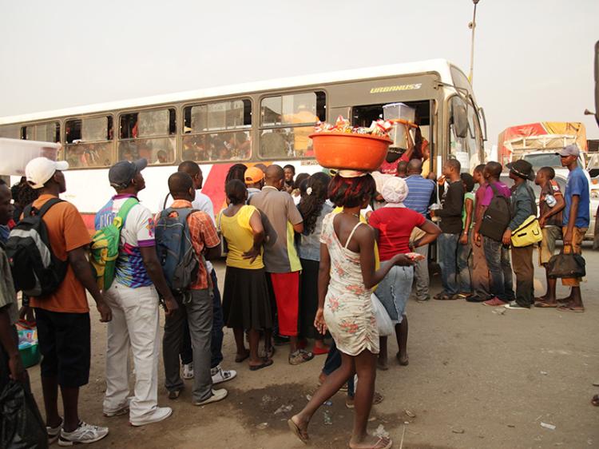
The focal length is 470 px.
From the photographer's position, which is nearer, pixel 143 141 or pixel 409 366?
pixel 409 366

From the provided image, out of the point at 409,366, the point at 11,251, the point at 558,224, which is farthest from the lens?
the point at 558,224

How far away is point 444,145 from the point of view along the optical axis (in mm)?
7352

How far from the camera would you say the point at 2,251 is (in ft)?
7.76

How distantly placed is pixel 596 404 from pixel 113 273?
362 cm

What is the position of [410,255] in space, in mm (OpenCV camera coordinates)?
(720, 199, 3059)

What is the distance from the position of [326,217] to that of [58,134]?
1071 centimetres

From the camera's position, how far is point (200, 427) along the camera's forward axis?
338 cm

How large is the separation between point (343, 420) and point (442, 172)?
16.1 feet

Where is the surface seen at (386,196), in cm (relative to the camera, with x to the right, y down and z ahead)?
(72, -24, 395)

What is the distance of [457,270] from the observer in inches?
278

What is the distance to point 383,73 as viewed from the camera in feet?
25.9

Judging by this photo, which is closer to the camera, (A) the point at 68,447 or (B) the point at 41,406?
(A) the point at 68,447

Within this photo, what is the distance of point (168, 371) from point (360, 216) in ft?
6.60

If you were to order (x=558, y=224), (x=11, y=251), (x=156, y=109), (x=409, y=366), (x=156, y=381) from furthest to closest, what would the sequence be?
(x=156, y=109), (x=558, y=224), (x=409, y=366), (x=156, y=381), (x=11, y=251)

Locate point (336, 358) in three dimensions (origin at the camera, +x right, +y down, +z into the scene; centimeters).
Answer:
(29, 105, 371)

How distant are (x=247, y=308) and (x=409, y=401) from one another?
5.30ft

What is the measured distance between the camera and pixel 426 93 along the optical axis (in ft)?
24.7

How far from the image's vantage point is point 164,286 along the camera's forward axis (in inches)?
133

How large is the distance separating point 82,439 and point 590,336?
4962 millimetres

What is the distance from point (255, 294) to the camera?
439 centimetres

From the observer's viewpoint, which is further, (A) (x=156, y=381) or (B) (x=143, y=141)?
(B) (x=143, y=141)

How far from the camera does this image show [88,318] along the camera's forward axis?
319 centimetres
